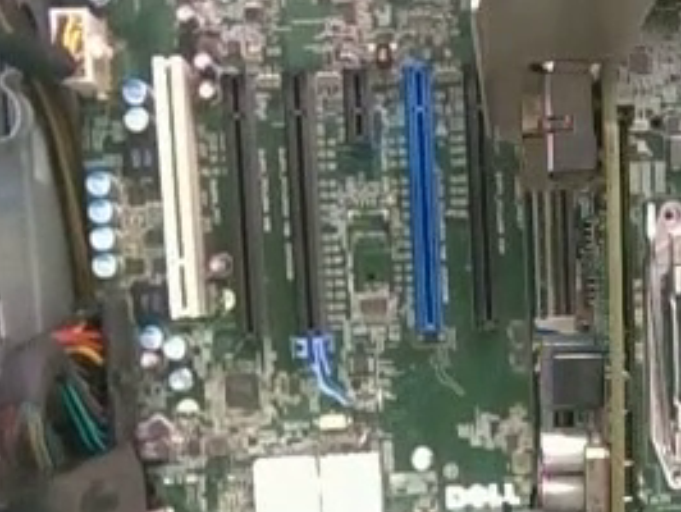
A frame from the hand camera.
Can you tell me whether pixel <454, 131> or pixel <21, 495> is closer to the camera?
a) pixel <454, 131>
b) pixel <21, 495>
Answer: b
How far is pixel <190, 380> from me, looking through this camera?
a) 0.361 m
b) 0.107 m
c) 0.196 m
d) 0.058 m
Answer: a
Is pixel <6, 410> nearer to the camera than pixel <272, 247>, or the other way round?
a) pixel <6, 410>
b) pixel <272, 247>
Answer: a
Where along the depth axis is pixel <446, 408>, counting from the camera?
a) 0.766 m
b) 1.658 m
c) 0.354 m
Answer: c
